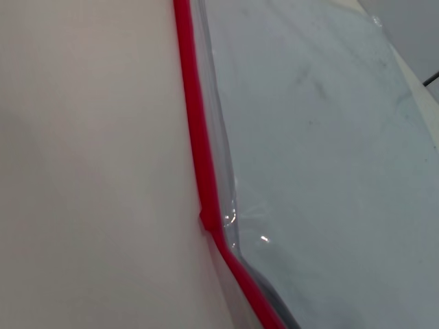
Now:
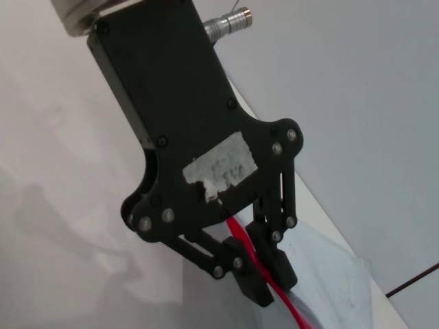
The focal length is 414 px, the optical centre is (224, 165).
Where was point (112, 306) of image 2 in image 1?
[129, 39]
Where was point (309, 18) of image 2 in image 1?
out of view
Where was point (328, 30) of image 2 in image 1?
out of view
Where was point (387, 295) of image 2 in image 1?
[424, 84]
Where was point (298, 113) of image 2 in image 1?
out of view
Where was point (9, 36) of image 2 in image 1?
out of view
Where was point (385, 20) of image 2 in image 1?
out of view
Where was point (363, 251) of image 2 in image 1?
[399, 38]
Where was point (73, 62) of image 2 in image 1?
out of view
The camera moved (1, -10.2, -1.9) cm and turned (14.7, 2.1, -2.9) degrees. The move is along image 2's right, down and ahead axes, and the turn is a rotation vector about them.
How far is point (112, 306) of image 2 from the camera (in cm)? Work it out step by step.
Same point in image 1: (129, 39)
Lens distortion: small
With the camera's turn undone = (129, 39) rotated by (-14.7, -2.1, 2.9) degrees = (121, 143)
Parallax in y = 143 - 306 = -163 px
Pixels from centre = 143 - 165 = -22 px
Depth = (focal length * move down - pixels from centre * move ahead) / parallax = (414 * (-10.2) - (-22) * (-1.9)) / (-163) = (-4222.8 - 41.8) / (-163) = -4264.6 / (-163) = 26.2 cm
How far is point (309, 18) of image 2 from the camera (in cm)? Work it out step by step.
Same point in image 1: out of view, so can't triangulate
Estimated depth ~ 46.3 cm
